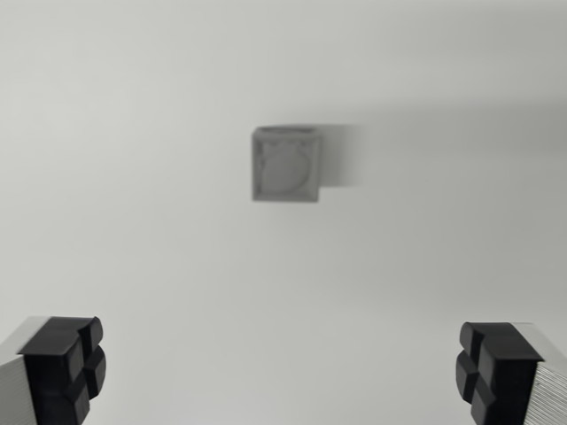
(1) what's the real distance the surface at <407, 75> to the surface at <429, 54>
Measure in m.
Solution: 0.023 meters.
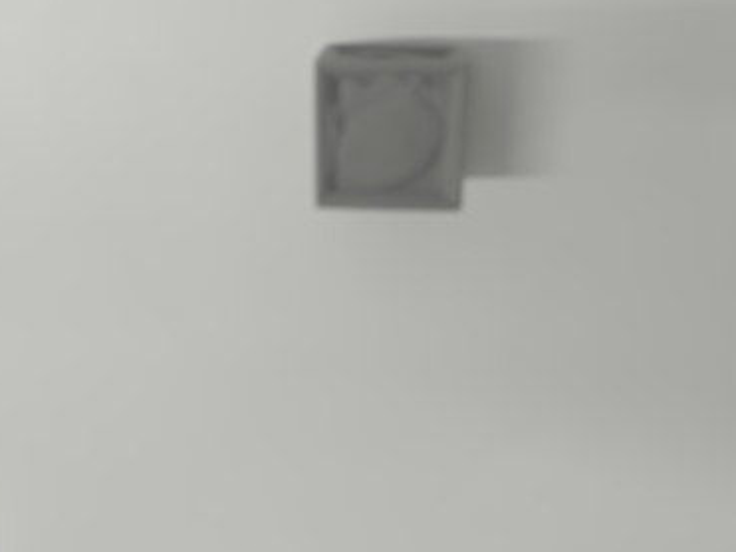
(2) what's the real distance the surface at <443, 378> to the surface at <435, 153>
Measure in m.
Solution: 0.120 meters.
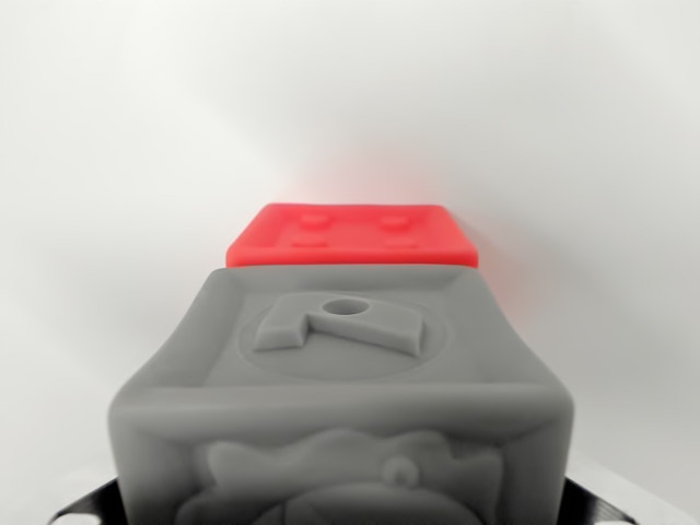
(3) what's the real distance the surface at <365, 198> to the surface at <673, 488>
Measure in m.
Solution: 0.148 meters.
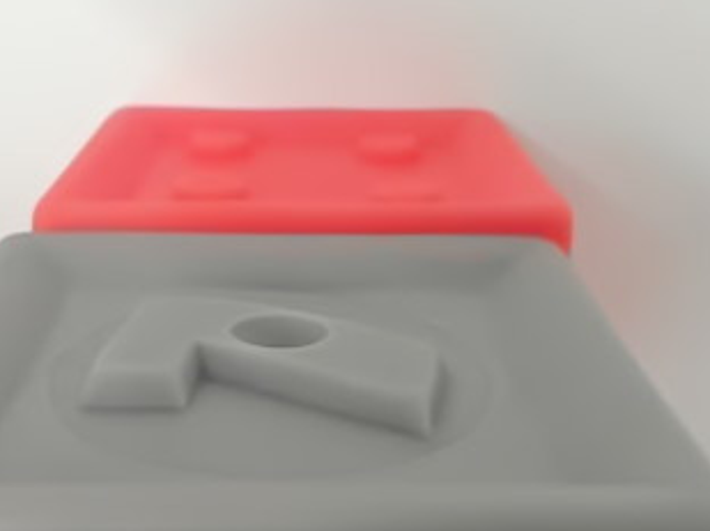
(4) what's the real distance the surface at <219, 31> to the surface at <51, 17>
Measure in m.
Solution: 0.023 meters.
